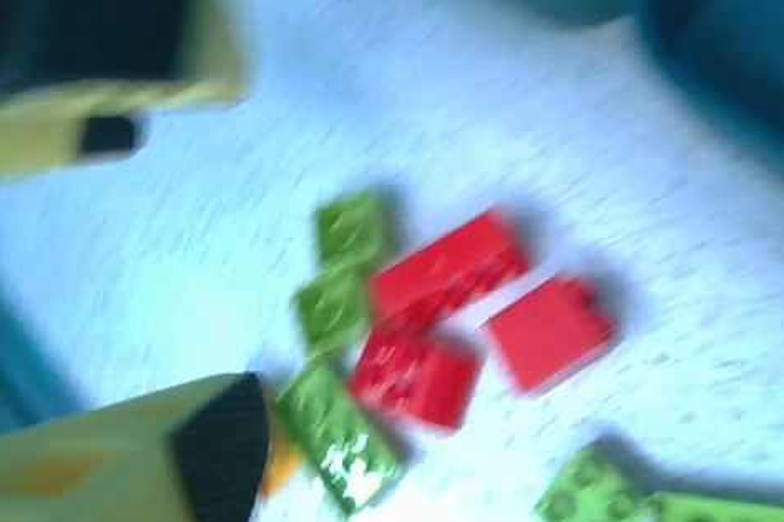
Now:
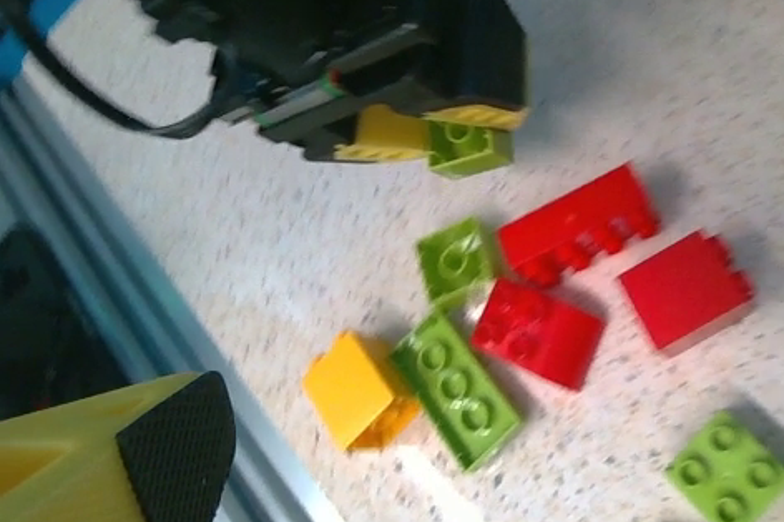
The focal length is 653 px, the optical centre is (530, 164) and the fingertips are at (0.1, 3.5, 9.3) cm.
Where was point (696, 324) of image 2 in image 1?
[564, 362]
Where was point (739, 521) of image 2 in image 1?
out of view
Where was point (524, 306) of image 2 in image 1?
[399, 352]
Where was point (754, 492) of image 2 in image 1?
out of view
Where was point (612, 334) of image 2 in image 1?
[485, 374]
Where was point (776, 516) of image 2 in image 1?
out of view
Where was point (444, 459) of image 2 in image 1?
[327, 508]
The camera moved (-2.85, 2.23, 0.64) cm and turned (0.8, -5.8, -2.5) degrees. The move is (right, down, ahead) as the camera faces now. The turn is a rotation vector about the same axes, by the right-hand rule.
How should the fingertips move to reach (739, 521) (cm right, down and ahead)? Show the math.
In image 1: out of view, so can't triangulate
Depth ≈ 21.4 cm
Right of the camera = (x - centre x) · depth / focal length = (739 - 530) · 21.4 / 653 = 6.8 cm
Down from the camera = (y - centre y) · depth / focal length = (521 - 164) · 21.4 / 653 = 11.7 cm
Offset = (right, down, depth) - fingertips = (6.8, 11.7, 21.4) - (0.1, 3.5, 9.3) = (6.7, 8.2, 12.1) cm
Would closing now pinch that exact spot? no
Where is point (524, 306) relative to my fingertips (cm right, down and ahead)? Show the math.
In image 1: (399, 352)
Lens distortion: small
Corrected for the turn = (399, 352) rotated by (-0.8, 5.8, 2.5) degrees = (458, 354)
Disparity in x = 458 - 524 = -66 px
Pixels from centre = 458 - 530 = -72 px
Depth = (focal length · move right - pixels from centre · move ahead) / disparity = (653 · (-2.85) - (-72) · 0.64) / (-66) = (-1861.05 - (-46.08)) / (-66) = -1814.97 / (-66) = 27.5 cm
Right of the camera = (x - centre x) · depth / focal length = (524 - 530) · 27.5 / 653 = -0.3 cm
Down from the camera = (y - centre y) · depth / focal length = (306 - 164) · 27.5 / 653 = 6.0 cm
Offset = (right, down, depth) - fingertips = (-0.3, 6.0, 27.5) - (0.1, 3.5, 9.3) = (-0.4, 2.5, 18.2) cm
Would closing now pinch that exact spot? no
